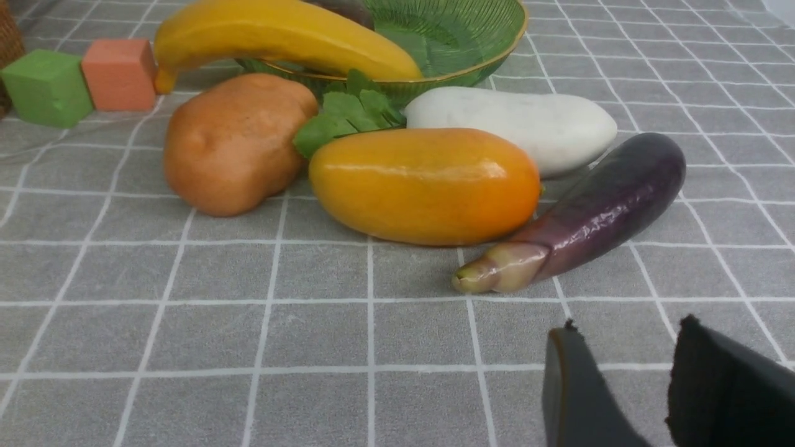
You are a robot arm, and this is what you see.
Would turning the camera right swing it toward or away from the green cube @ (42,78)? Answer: Away from.
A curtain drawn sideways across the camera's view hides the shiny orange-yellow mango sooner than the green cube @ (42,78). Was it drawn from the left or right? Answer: Right.
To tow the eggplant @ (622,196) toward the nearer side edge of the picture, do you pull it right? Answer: Yes.
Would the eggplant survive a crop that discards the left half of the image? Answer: Yes.
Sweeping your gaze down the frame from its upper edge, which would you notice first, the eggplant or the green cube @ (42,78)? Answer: The green cube.
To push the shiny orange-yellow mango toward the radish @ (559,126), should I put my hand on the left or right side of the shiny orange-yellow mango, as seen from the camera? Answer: Left.
